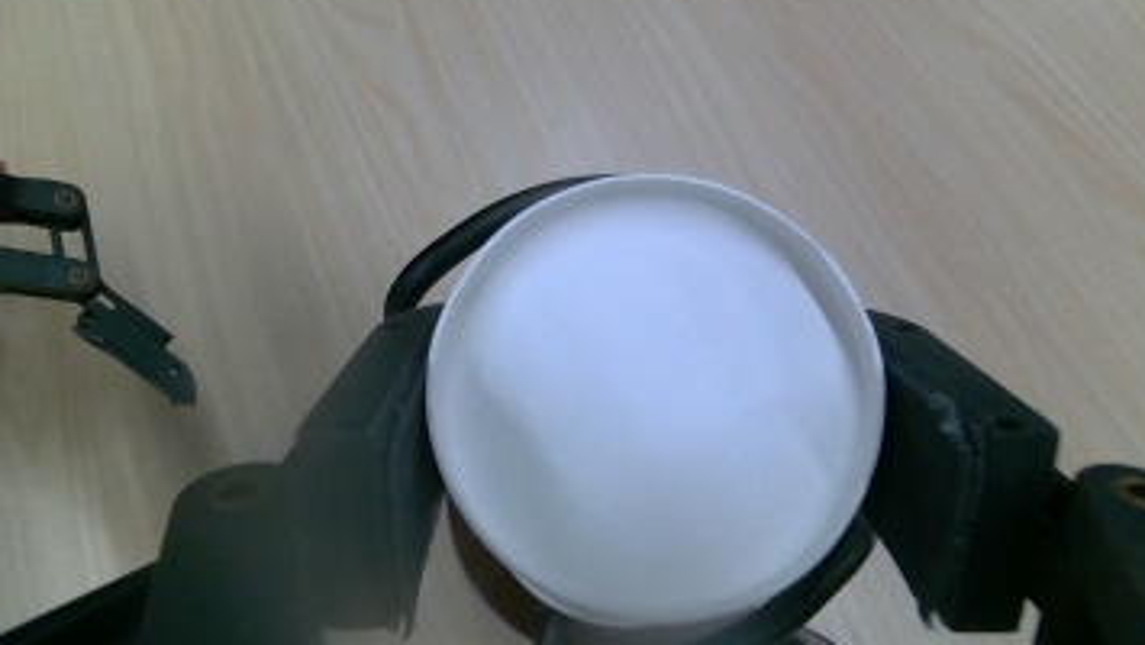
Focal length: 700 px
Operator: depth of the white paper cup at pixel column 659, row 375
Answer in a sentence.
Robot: The white paper cup at pixel column 659, row 375 lies at roughly 8.2 cm from the camera.
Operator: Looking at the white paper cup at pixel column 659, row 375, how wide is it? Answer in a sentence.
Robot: Edge to edge, the white paper cup at pixel column 659, row 375 spans 5.3 cm.
